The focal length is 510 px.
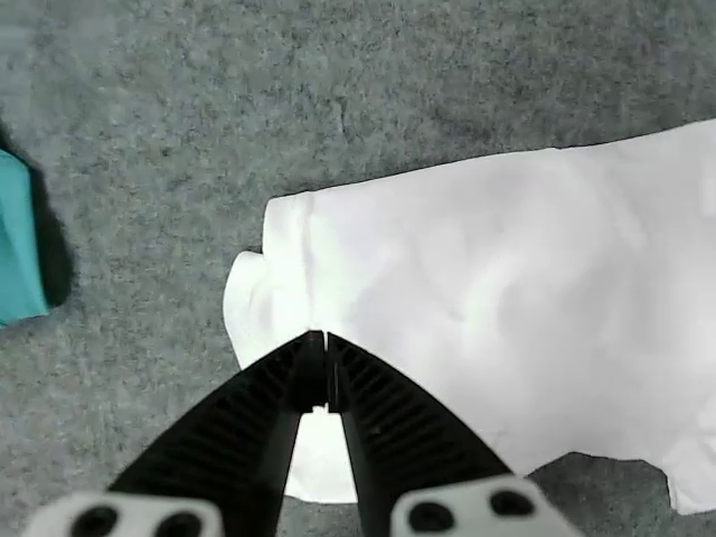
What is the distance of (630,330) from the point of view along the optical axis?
0.678 feet

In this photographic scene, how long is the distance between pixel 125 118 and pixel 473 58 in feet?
0.468

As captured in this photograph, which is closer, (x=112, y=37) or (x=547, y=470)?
(x=112, y=37)

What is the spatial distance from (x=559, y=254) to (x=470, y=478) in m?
0.139

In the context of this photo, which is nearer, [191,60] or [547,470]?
[191,60]

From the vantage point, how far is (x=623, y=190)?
20.5 cm

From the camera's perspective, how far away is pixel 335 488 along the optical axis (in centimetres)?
23.0

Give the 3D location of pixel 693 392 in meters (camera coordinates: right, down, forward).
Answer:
(0.143, 0.053, 0.209)

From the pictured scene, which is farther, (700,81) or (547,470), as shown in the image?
(547,470)

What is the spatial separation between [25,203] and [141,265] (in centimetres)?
5.0

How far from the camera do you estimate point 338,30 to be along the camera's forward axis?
203 millimetres

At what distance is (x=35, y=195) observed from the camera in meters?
0.214

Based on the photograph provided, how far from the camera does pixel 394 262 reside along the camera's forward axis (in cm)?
20.3

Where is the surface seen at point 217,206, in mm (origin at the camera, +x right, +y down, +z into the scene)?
(-54, -24, 214)

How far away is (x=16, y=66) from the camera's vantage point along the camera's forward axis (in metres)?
0.206

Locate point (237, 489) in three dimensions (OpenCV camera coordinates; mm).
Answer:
(-17, 36, 81)

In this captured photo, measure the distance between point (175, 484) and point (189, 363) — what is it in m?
0.153

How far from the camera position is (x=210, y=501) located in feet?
0.256

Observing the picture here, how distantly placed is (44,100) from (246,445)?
186 millimetres

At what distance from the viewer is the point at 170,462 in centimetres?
8.5

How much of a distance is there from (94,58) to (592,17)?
0.651 ft
